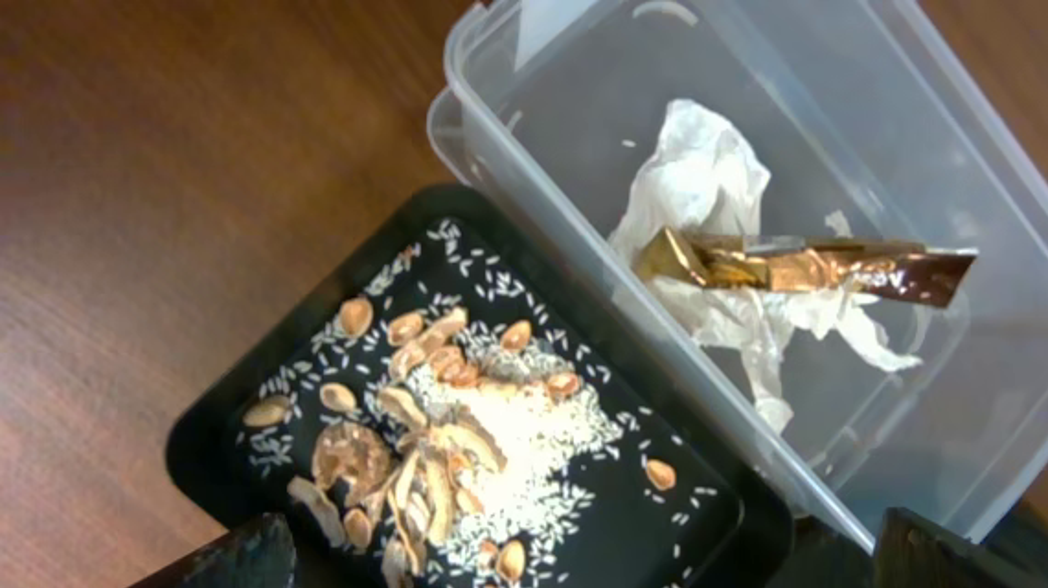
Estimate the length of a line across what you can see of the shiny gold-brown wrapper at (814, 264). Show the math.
Actual size ≈ 15.7 cm
Edges: (643, 251), (962, 277)
Size in the image = √((962 − 643)² + (277 − 251)²) = 320 px
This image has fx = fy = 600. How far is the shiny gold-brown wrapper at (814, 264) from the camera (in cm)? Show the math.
Distance from the camera = focal length × actual size / size in the image = 600 × 15.7 / 320 = 29.4 cm
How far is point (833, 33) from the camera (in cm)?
30.5
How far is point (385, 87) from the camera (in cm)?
31.6
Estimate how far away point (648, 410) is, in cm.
34.6
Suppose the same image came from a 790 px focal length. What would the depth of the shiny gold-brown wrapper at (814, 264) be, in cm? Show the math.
Distance from the camera = focal length × actual size / size in the image = 790 × 15.7 / 320 = 38.8 cm
